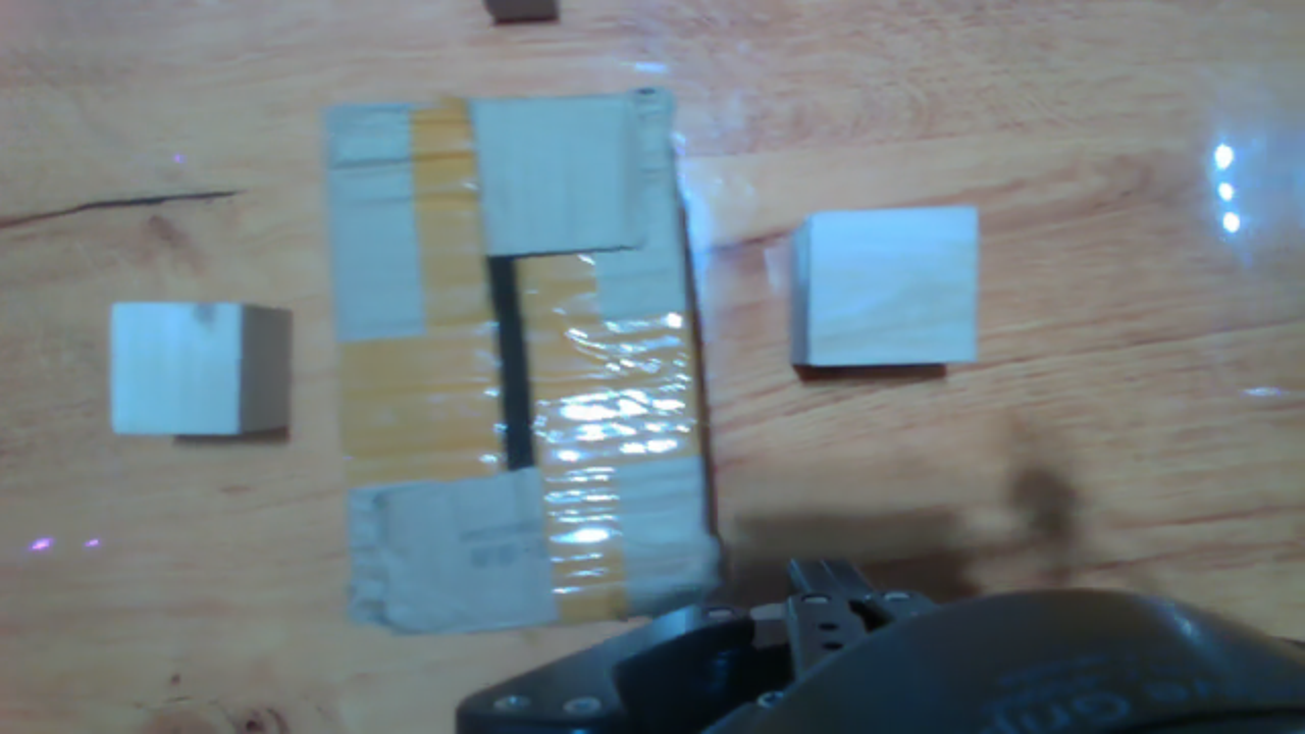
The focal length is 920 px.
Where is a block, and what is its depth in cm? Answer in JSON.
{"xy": [883, 290], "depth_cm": 33.7}
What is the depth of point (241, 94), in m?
0.398
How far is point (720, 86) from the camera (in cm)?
39.7
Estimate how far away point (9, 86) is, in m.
0.399
